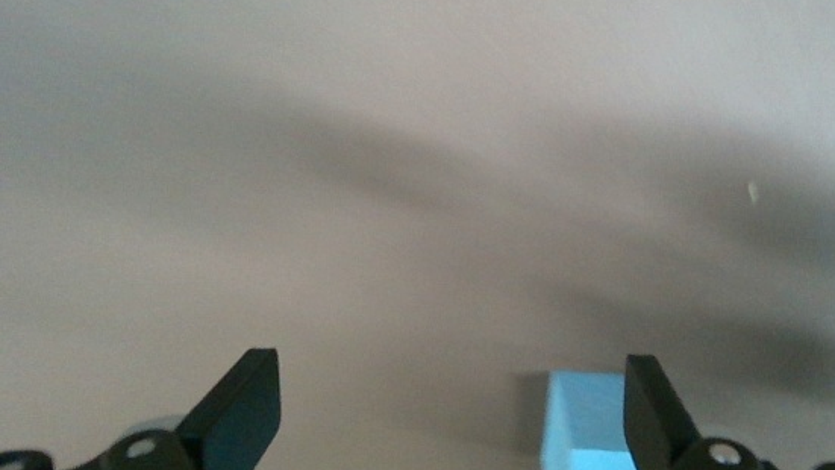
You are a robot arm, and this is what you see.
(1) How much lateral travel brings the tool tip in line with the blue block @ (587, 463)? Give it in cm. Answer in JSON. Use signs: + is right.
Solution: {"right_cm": 5.2}
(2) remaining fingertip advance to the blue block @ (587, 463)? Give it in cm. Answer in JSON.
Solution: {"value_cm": 7.8}
